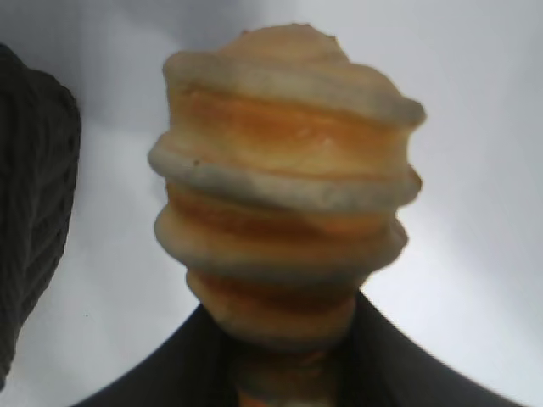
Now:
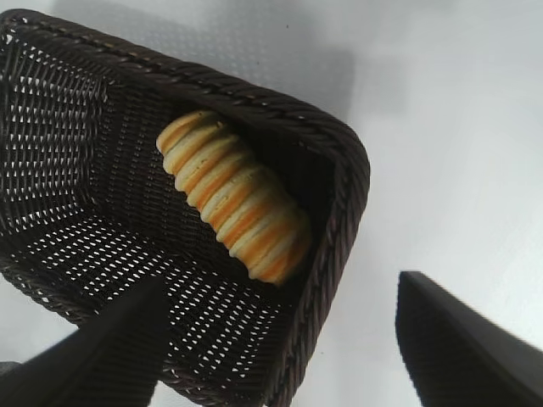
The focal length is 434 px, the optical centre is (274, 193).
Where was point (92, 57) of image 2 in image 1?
out of view
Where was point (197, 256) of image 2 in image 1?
out of view
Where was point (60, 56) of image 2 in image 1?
out of view
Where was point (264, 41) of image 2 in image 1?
out of view
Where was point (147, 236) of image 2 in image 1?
out of view
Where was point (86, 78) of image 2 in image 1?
out of view
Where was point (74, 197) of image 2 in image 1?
out of view
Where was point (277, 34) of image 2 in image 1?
out of view
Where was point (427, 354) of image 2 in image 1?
on the gripper
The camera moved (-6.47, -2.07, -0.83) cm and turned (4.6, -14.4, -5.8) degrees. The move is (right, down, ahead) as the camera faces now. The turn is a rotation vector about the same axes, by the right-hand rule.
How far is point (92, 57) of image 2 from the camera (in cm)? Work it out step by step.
Same point in image 1: out of view, so can't triangulate
Depth by eye ≈ 26.2 cm
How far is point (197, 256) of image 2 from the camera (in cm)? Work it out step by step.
Same point in image 1: out of view, so can't triangulate
Depth by eye ≈ 35.5 cm
